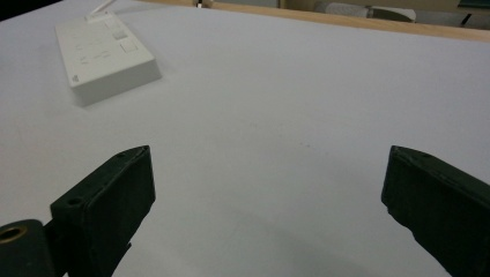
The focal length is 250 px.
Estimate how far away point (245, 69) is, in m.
0.280
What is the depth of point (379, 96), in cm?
22.9
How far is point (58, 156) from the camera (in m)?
0.205
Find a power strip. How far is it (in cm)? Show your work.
Pixel: (109, 61)
Edges: (65, 67), (139, 40)
Size in pixels = √((139 − 65)² + (67 − 40)²) = 79 px
True size ≈ 8.4 cm
Depth = focal length × true size ÷ size in pixels = 250 × 8.4 ÷ 79 = 26.6 cm
